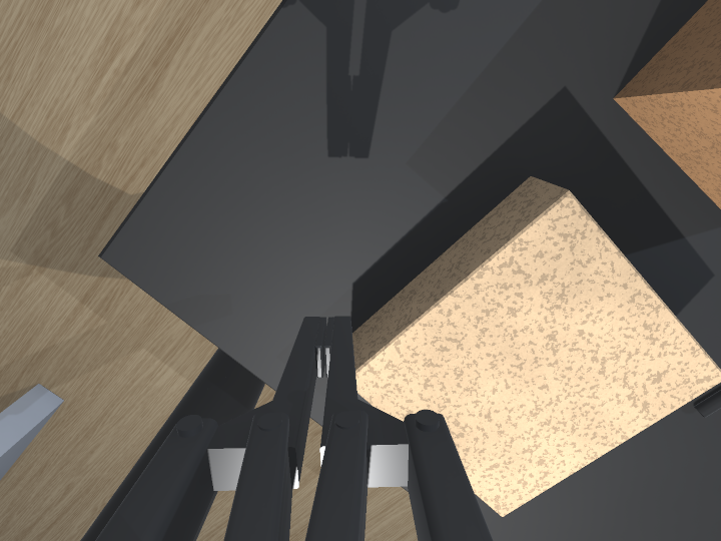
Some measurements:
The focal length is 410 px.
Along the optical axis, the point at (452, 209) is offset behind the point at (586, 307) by 29 millimeters.
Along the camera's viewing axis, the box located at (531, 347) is 154 millimeters out.
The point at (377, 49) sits 157 millimeters from the camera.
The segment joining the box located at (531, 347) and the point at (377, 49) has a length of 127 millimeters.
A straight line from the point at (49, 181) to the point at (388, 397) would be 1279 millimeters long.
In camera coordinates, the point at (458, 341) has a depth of 155 millimeters.
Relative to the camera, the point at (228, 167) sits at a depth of 175 millimeters.
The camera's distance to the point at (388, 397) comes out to 165 millimeters.
